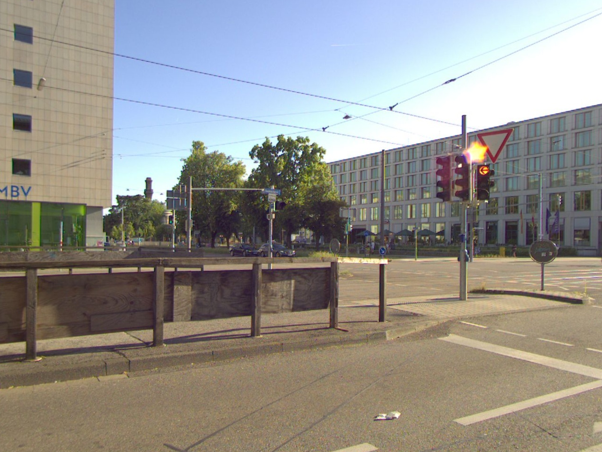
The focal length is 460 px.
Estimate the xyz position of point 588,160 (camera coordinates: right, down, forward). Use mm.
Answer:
(45256, -9844, 79090)

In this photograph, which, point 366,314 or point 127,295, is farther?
point 366,314

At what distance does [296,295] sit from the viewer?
6.91m

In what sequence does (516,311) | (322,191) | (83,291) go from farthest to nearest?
(322,191), (516,311), (83,291)

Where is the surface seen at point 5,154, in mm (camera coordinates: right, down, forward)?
(-22443, -5229, 33161)

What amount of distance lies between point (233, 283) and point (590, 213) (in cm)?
8579

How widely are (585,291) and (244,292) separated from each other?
1178 cm

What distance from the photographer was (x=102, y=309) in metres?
5.19

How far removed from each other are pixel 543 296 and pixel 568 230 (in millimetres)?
78413

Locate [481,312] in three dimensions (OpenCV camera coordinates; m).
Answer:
(3.58, 1.68, 9.68)

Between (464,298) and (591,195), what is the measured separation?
260 ft

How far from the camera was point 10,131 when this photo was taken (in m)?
33.4

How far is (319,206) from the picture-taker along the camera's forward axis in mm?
61415

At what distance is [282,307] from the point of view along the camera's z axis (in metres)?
6.78

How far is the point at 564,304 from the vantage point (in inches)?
440

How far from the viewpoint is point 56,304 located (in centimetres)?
492

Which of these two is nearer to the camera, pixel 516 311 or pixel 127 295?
pixel 127 295

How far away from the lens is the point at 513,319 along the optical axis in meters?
9.13

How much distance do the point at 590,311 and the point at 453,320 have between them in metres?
3.75

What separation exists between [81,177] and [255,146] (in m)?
33.2

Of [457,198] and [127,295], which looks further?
[457,198]

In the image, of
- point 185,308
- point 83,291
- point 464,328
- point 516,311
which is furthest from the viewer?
point 516,311

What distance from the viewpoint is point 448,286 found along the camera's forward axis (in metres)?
15.2
